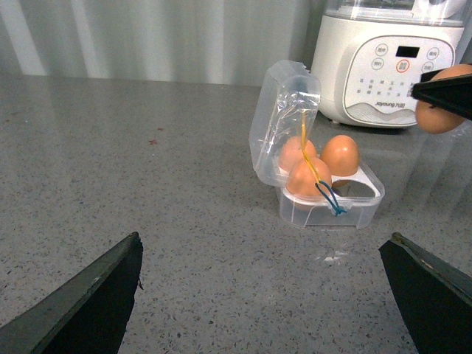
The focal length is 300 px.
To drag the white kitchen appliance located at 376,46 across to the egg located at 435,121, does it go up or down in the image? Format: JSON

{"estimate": "down"}

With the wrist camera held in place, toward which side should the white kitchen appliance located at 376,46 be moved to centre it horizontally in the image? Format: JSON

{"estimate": "left"}

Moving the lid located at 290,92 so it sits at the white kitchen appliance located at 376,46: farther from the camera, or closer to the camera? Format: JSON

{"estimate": "farther"}

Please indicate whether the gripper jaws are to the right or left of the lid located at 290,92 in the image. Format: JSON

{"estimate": "left"}

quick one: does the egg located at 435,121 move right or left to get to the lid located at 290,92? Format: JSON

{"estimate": "left"}

